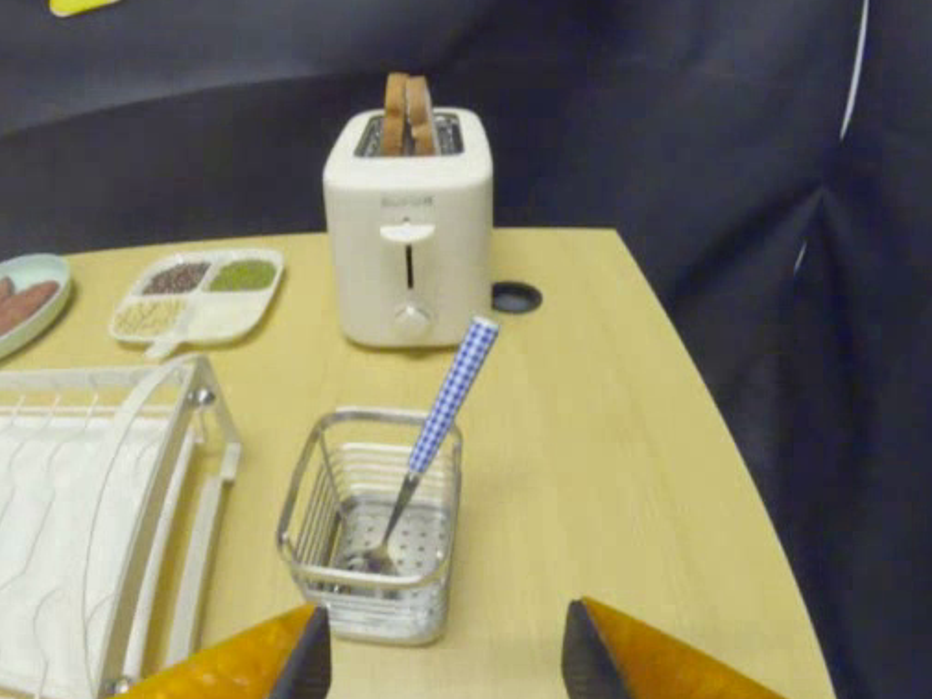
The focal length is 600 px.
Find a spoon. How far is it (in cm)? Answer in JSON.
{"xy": [436, 430], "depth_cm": 28.7}
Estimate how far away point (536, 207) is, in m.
0.748
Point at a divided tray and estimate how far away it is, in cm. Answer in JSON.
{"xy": [194, 297], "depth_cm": 53.6}
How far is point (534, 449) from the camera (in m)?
0.394
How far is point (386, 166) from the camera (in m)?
0.395
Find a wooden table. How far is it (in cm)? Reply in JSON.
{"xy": [624, 478], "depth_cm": 37.1}
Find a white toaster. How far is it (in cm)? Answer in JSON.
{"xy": [408, 225], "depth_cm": 39.7}
